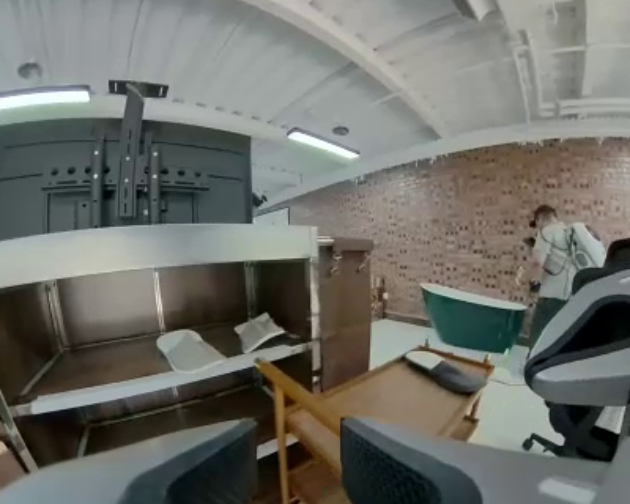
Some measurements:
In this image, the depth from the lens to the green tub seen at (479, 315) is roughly 7.4 feet.
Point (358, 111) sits 10.2 feet from the camera.
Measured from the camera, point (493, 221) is 9.2 feet away.
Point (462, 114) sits 9.1 feet from the camera.
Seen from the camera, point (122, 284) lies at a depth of 2.1 feet.
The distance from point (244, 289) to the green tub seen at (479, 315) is 8.3 feet.
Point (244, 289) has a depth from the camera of 3.0 feet.
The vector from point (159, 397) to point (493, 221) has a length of 12.3 feet.
